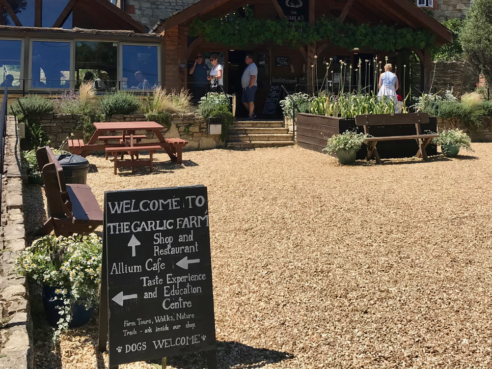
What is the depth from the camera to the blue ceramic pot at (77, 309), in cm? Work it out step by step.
Edge pixels: (42, 290), (91, 316)
Real span parallel to the image plane ≈ 35.0 cm
Span in pixels = √((91 − 42)² + (316 − 290)²) = 55 px
Focal length ≈ 540 px
Distance from the camera = focal length × real span / span in pixels = 540 × 35.0 / 55 = 343.6 cm
